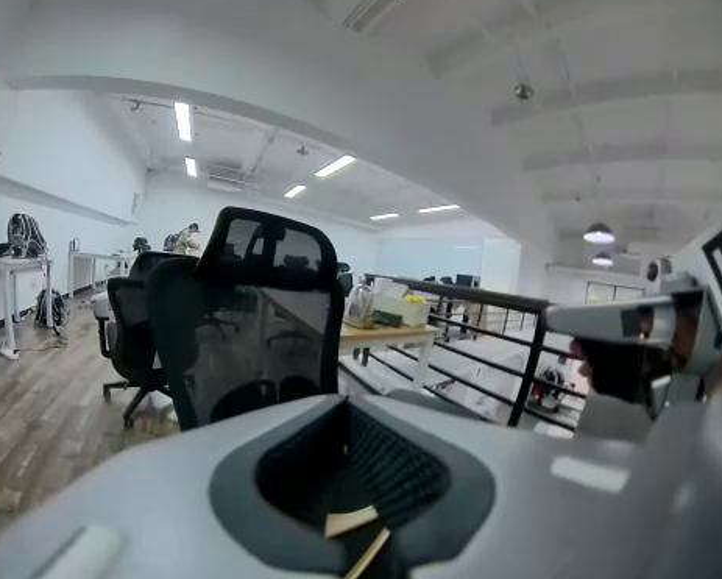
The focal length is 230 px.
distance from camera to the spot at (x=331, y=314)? 0.69 m.
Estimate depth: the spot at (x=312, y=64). 1.50 m.
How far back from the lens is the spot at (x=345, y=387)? 1.98 m.
